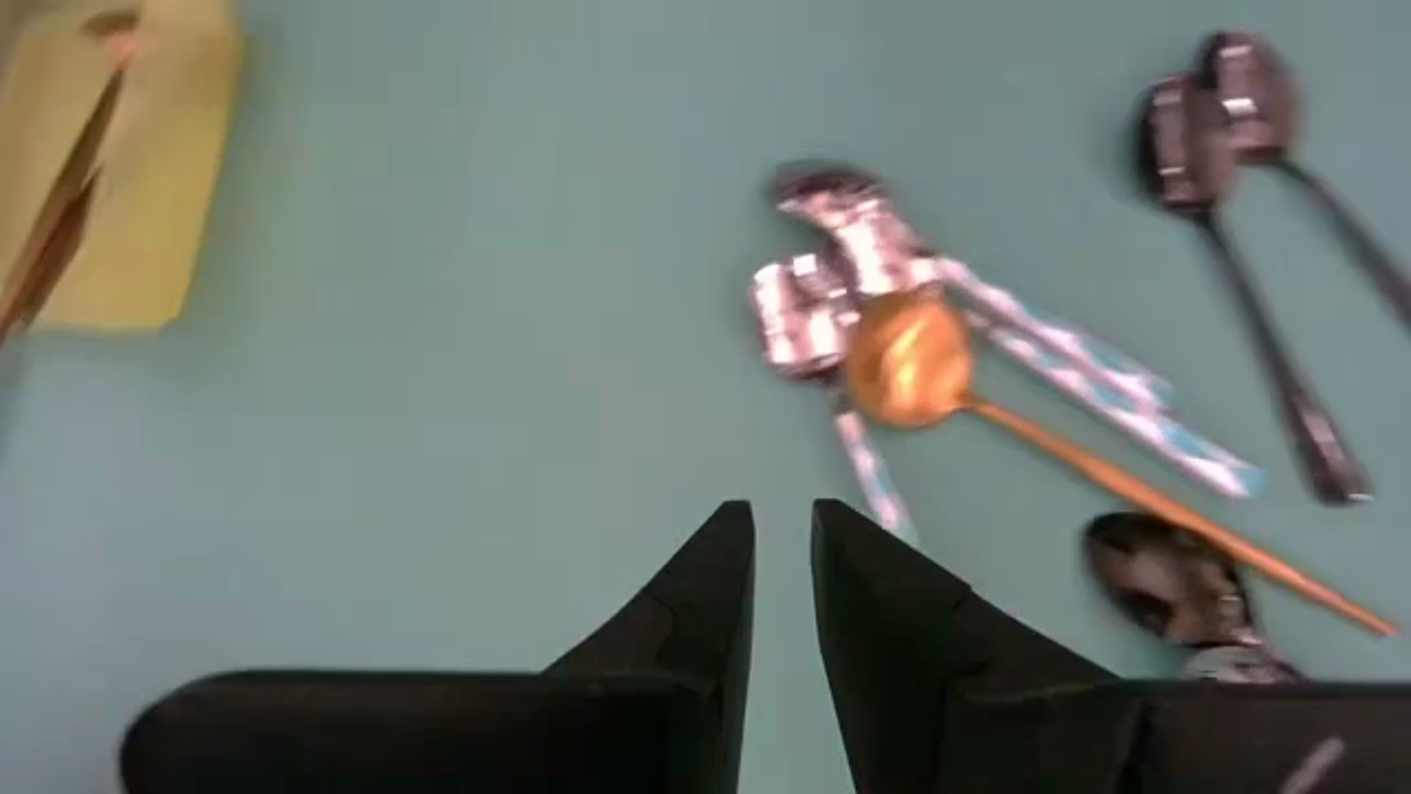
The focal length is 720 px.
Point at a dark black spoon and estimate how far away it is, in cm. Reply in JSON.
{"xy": [1169, 576], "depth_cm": 24.1}
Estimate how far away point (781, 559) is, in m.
0.264
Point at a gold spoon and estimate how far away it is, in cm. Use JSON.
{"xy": [909, 367], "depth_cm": 25.3}
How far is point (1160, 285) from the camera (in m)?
0.274
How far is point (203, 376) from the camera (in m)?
0.312
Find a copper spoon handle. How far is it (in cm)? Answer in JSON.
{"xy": [1050, 442], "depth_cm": 25.9}
